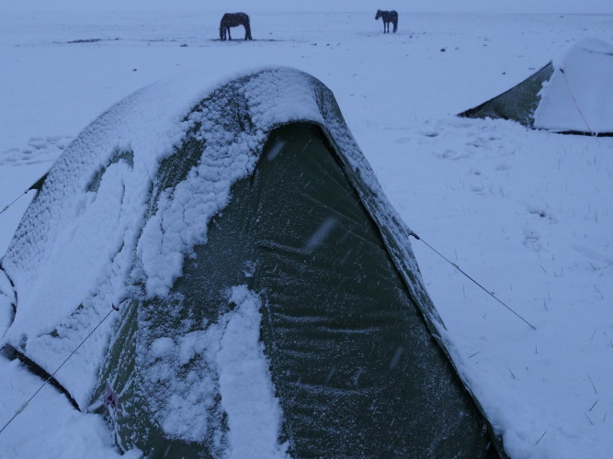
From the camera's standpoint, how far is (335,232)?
8.90ft

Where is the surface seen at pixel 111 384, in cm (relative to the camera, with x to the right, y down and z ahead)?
(-115, 91, 289)

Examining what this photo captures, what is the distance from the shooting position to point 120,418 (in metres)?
2.80

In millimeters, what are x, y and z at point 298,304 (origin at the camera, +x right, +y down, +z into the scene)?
(-46, 386, 2588)

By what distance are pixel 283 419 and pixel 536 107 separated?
9031 millimetres

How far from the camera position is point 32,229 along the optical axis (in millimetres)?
4327

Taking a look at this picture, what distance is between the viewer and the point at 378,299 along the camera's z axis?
2.74m

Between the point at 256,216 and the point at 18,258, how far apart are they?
312 centimetres

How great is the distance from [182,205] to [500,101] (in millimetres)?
9479

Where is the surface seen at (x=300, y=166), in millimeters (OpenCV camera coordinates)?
(-33, -345, 2720)

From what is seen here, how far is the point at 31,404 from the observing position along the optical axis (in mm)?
3326

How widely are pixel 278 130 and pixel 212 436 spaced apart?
1642 mm

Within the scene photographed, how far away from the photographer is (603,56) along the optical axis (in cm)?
939

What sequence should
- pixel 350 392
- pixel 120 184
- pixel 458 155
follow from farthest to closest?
pixel 458 155
pixel 120 184
pixel 350 392

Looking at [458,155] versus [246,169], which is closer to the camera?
[246,169]

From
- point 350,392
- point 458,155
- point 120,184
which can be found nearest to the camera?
point 350,392

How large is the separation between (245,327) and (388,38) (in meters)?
31.2

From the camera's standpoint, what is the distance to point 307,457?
2416 mm

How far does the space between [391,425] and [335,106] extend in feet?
6.96

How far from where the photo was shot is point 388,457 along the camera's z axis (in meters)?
2.56

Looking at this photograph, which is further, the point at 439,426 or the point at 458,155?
the point at 458,155

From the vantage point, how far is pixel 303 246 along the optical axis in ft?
8.68

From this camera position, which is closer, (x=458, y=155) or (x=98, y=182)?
(x=98, y=182)
